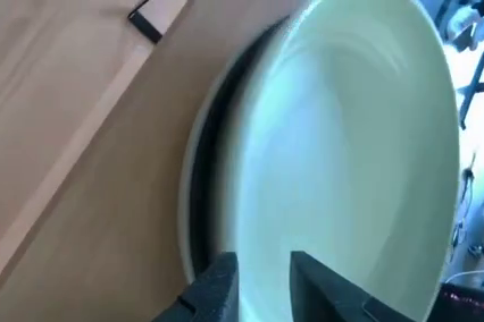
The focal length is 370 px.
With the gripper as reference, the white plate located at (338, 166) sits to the right.
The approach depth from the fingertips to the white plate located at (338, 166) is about 10 cm.
